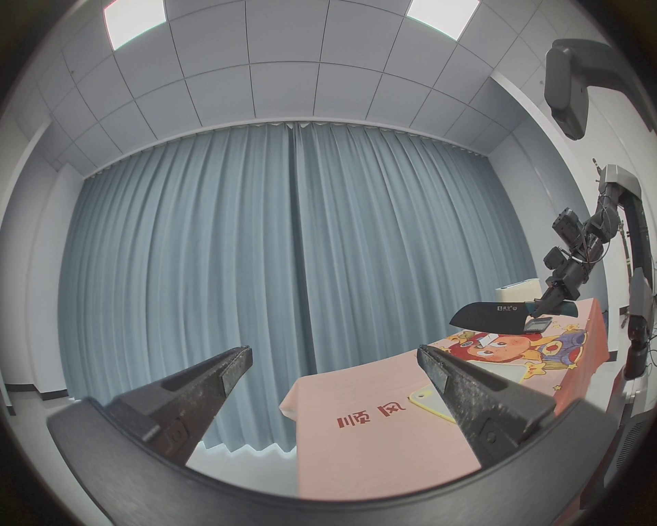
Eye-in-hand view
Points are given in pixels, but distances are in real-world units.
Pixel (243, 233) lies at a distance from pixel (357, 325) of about 39.8 in.
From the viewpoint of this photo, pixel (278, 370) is 38.0 in away.
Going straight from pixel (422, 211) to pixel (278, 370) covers 67.8 in.
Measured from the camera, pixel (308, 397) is 16.2 in away.
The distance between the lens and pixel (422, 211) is 59.6 in.
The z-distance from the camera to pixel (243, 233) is 45.9 in.
